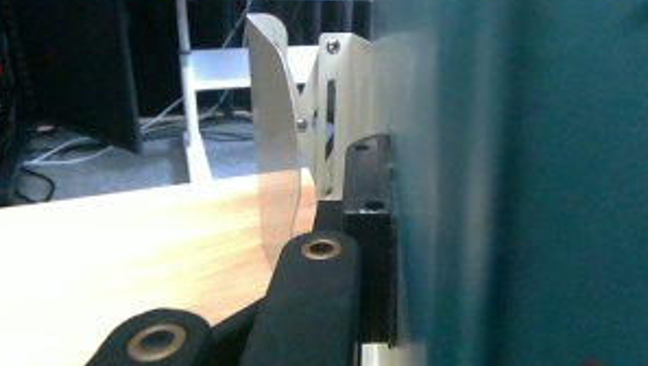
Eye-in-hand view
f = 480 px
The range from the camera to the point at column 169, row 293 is 32.2 centimeters.
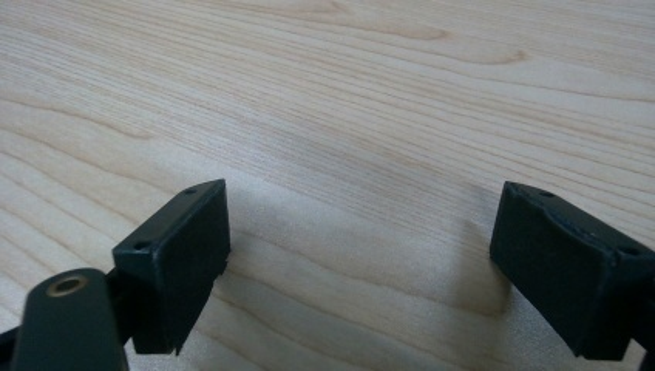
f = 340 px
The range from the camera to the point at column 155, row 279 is 6.0 centimeters.
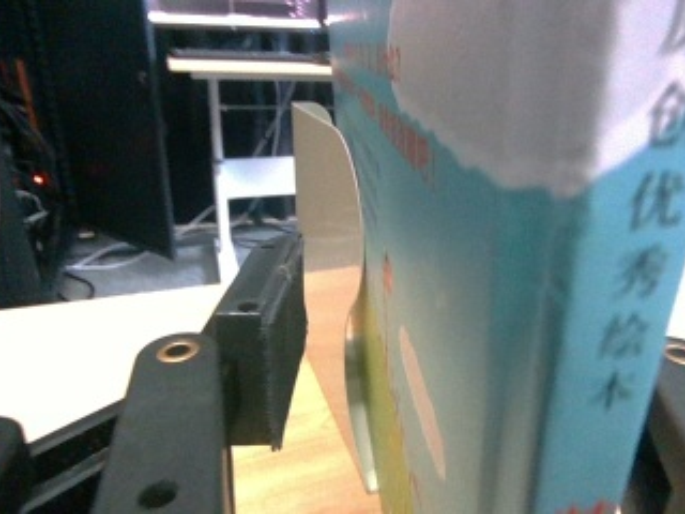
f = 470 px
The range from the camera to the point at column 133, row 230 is 164.3 centimeters.
